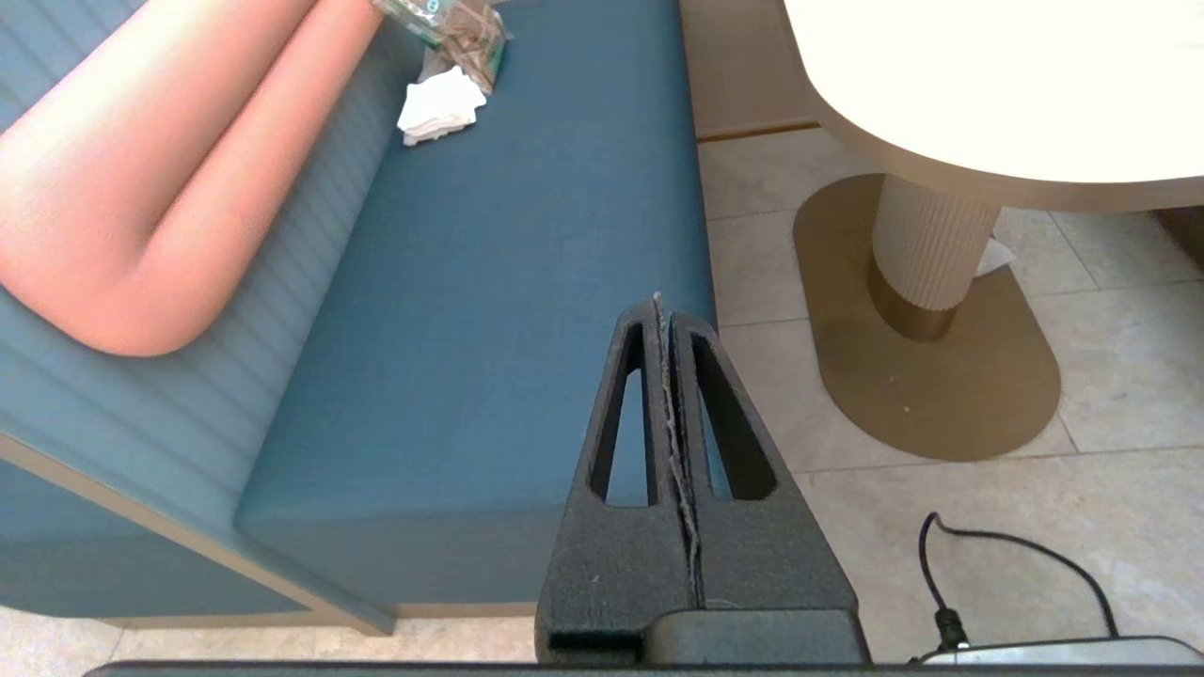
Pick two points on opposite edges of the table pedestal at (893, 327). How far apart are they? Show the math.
Physical span ≈ 38.1 cm
Edges: (818, 355), (1015, 282)
Apparent span = √((1015 − 818)² + (355 − 282)²) = 210 px
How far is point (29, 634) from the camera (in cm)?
110.0
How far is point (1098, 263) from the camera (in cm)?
109.1
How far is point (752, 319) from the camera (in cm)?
115.7
